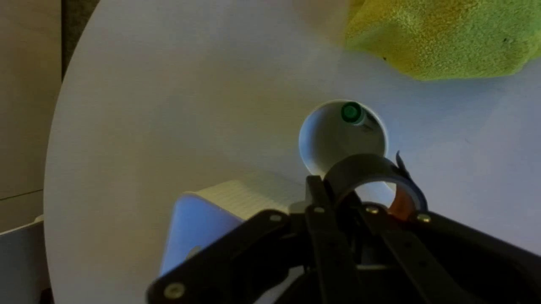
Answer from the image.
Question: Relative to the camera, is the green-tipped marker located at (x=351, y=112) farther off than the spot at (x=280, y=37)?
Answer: nope

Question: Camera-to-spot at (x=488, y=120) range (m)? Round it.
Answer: roughly 0.32 m

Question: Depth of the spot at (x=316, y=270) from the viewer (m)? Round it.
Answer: roughly 0.09 m

